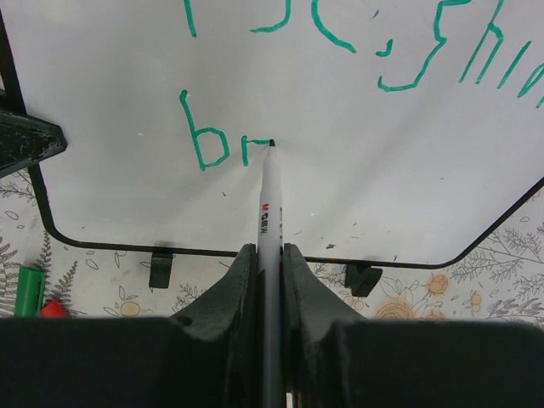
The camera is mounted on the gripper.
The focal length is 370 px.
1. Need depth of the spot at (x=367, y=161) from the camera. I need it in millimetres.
204mm
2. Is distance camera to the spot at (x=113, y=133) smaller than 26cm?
Yep
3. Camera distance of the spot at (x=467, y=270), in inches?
13.1in
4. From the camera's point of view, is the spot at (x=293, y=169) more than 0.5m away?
Nope
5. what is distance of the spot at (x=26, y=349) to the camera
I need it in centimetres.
3.9cm
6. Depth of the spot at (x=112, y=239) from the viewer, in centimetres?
22.8cm
